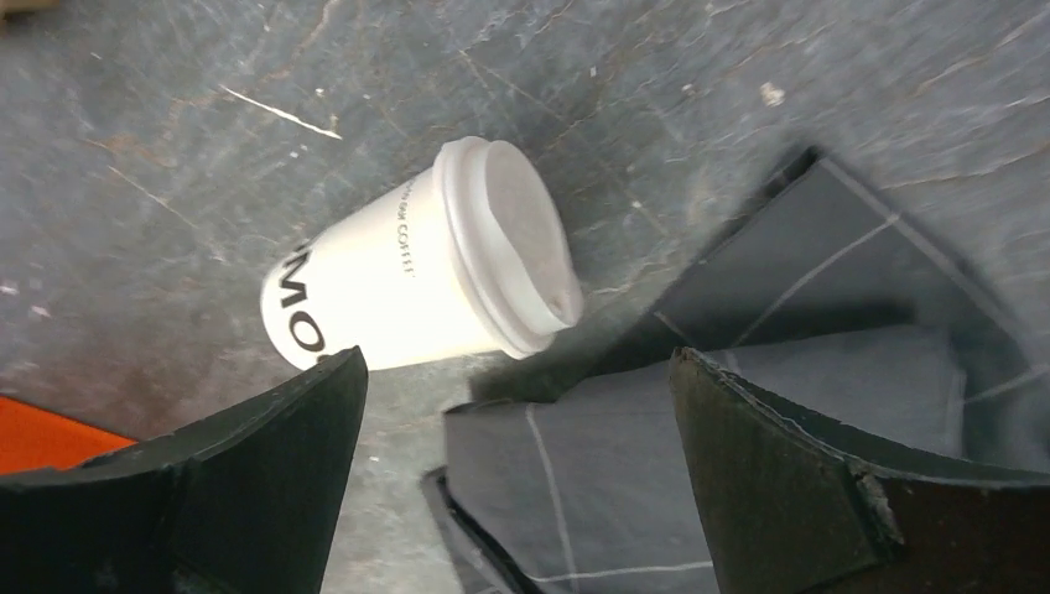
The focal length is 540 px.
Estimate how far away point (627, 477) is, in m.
0.229
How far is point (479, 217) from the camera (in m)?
0.180
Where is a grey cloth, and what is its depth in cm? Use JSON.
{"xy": [592, 522], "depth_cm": 23.8}
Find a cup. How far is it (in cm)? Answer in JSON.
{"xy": [435, 279], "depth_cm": 18.2}
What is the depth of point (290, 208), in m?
0.282
